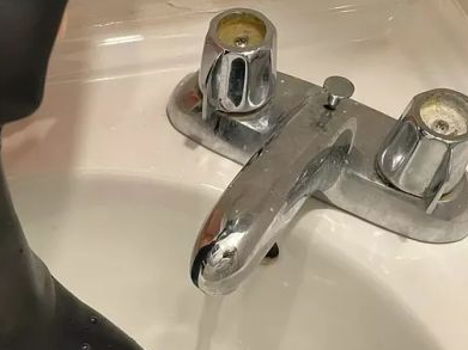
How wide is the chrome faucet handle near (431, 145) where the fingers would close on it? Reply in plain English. The span of the chrome faucet handle near (431, 145) from edge to edge is 5.2 cm.
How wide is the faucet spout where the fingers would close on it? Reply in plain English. The span of the faucet spout from edge to edge is 3.0 cm.
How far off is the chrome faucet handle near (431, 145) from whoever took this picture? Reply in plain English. The chrome faucet handle near (431, 145) appears at a camera distance of 62.3 cm.
